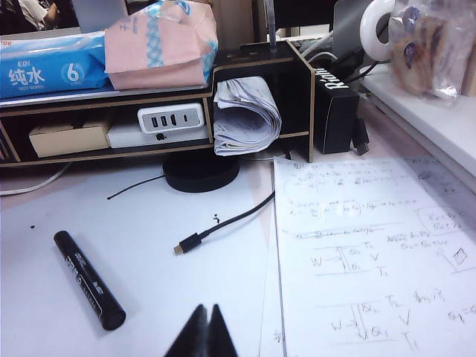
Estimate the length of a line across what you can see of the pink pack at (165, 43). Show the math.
True span ≈ 14.1 cm
Edge pixels: (105, 45), (217, 43)
Apparent span = √((217 − 105)² + (45 − 43)²) = 112 px
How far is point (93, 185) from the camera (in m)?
0.446
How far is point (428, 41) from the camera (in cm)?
41.2
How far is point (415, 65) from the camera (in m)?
0.424
